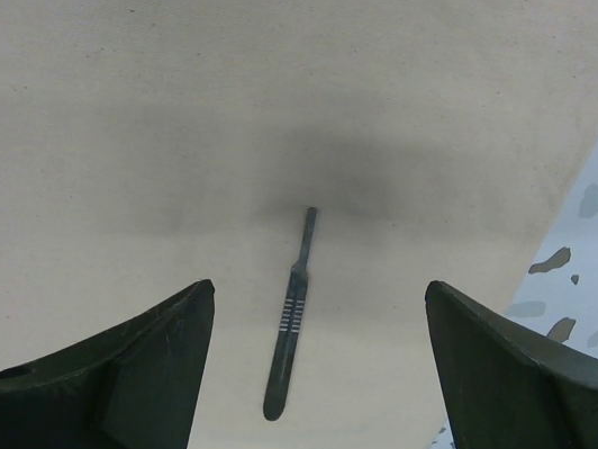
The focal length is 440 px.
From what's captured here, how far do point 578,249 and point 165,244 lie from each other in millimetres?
177

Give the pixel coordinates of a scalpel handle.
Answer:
(289, 333)

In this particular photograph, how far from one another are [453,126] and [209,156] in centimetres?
8.9

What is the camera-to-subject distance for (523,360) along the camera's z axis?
0.256 feet

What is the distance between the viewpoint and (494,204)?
6.81 inches

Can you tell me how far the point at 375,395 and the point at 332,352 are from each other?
42mm

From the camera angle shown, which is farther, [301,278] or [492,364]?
[301,278]

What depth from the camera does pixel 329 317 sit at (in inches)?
8.10

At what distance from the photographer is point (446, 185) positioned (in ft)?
0.554

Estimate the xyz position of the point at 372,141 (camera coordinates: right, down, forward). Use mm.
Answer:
(27, -30, 160)

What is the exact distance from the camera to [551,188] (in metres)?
0.169

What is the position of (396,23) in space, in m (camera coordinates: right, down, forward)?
(0.031, -0.064, 0.140)

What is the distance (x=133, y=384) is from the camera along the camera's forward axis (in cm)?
8.7

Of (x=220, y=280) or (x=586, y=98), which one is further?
(x=220, y=280)

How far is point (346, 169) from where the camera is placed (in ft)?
0.545

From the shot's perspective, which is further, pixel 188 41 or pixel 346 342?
pixel 346 342

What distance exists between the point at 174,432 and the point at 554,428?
0.087 m

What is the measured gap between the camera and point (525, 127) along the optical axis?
157 millimetres
